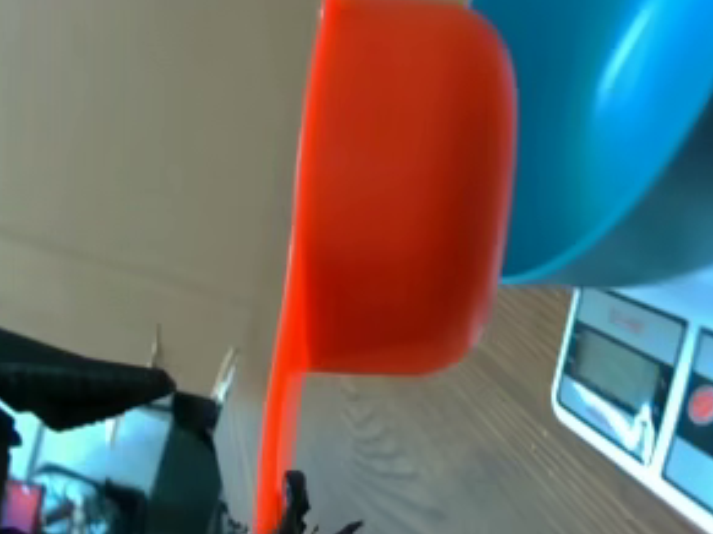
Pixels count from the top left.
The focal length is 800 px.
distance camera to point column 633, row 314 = 0.32 metres
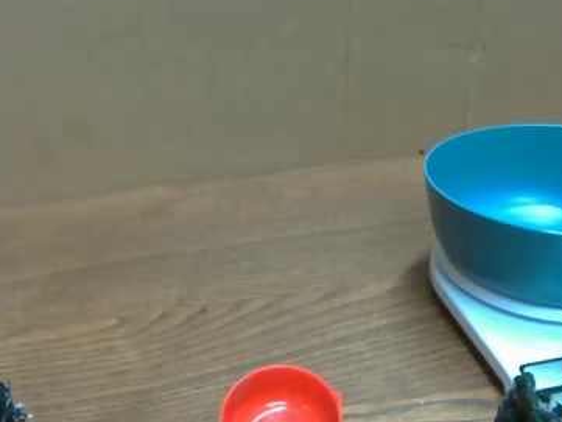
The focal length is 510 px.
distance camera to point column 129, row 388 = 0.32 metres
